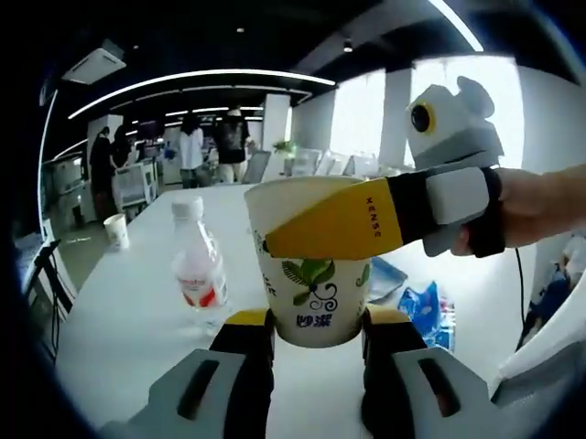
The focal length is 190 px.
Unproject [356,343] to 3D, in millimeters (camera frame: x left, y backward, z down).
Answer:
(-59, -218, 156)

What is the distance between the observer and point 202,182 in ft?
8.145

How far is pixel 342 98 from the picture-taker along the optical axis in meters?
3.689

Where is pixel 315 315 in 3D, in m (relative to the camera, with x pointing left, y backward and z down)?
(-0.002, -0.083, 0.041)

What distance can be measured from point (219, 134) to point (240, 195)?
2040 millimetres

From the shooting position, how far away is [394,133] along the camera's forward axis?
2.644 m

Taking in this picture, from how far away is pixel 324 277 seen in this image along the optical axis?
0.079 meters

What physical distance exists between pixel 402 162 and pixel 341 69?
253.9 centimetres

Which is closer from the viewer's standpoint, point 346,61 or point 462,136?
point 462,136

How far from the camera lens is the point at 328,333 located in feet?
0.280

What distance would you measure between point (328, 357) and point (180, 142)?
2.816m

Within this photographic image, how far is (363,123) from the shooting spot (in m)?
3.298

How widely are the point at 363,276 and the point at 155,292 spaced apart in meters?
0.350

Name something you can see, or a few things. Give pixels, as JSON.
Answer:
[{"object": "small paper cup", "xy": [117, 230]}, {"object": "clear water bottle", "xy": [200, 267]}, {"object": "white table", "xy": [119, 320]}]

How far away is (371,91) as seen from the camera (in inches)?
114.09

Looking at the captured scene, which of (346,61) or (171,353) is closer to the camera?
(171,353)

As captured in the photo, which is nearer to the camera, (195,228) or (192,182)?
(195,228)

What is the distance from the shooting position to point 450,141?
0.310ft
